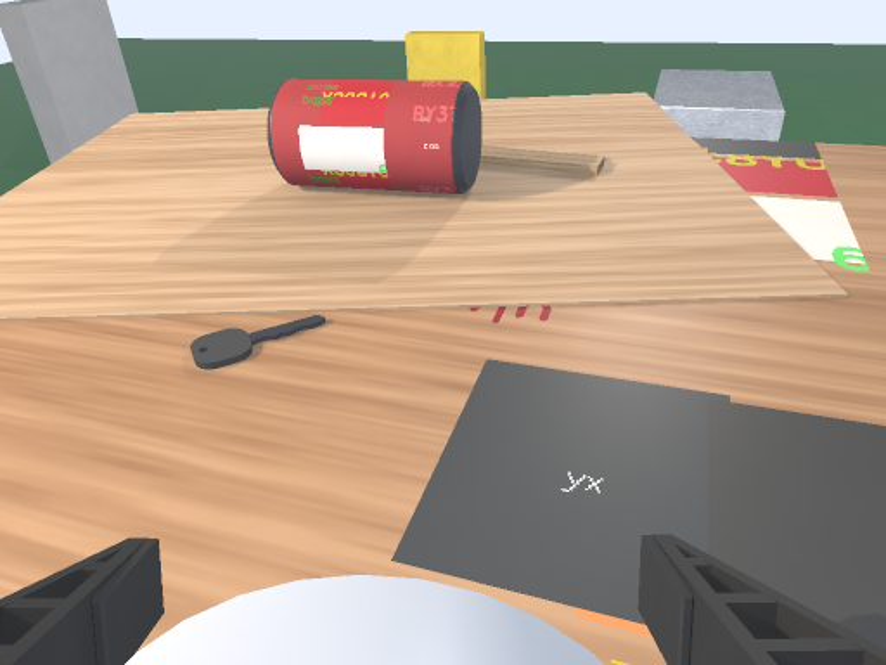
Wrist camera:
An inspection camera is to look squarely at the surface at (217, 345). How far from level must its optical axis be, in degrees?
89°
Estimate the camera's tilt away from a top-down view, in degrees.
57°
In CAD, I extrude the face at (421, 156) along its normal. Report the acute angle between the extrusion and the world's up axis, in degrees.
88°
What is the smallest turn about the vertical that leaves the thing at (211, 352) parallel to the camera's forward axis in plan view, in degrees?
65°
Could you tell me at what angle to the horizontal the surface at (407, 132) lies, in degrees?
69°
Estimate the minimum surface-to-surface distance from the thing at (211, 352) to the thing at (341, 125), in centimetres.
13 cm
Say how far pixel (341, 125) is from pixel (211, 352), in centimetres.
18 cm
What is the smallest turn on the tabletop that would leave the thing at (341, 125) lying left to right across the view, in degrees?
15°
